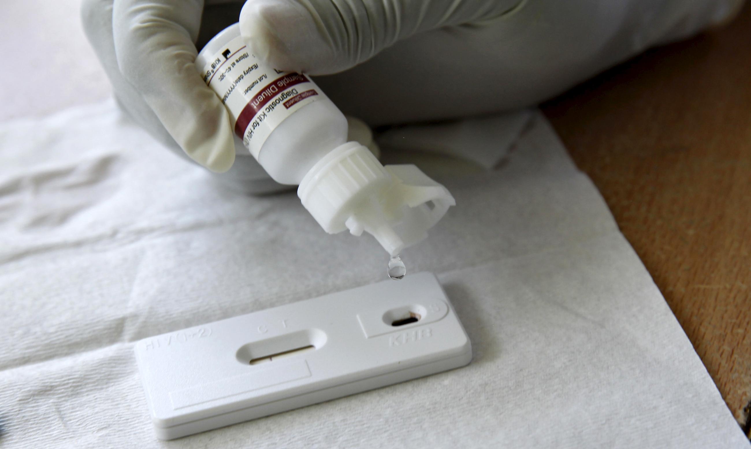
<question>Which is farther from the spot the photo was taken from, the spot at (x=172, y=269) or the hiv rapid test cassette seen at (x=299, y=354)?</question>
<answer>spot at (x=172, y=269)</answer>
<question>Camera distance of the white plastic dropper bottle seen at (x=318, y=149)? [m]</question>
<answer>0.191</answer>
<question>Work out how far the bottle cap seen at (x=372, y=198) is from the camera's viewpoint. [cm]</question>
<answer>19.1</answer>
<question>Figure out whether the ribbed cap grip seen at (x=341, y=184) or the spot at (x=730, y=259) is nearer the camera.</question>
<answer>ribbed cap grip seen at (x=341, y=184)</answer>
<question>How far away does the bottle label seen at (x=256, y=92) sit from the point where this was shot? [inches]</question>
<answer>7.5</answer>
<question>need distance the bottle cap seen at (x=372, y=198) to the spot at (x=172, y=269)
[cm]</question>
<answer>7.4</answer>
